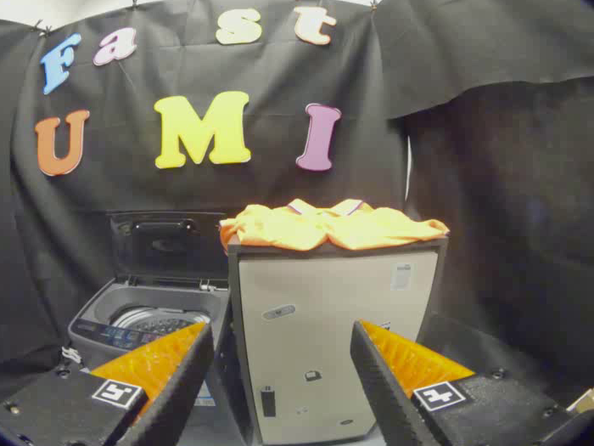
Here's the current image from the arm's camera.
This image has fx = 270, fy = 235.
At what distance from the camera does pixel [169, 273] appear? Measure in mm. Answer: 707 mm
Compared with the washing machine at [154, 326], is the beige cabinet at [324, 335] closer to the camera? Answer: Yep
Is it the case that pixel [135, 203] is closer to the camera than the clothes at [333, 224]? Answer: Nope
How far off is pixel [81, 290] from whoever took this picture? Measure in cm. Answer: 97.6 cm
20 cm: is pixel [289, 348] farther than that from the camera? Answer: Yep
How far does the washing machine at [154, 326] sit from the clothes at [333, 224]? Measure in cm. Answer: 57.5 cm
